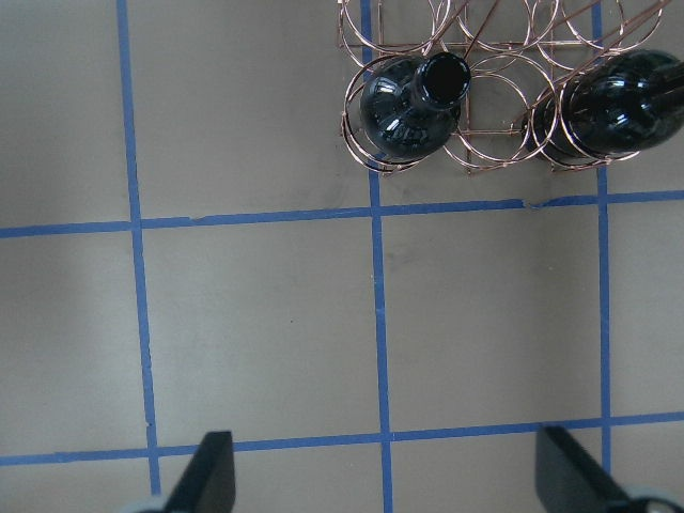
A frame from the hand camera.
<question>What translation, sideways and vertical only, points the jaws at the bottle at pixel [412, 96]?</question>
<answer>2.7 cm to the right / 13.5 cm up</answer>
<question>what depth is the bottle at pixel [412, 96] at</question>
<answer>~28.7 cm</answer>
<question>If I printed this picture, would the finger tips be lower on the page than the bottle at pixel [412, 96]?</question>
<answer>yes</answer>
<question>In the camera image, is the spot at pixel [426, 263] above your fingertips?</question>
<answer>yes</answer>
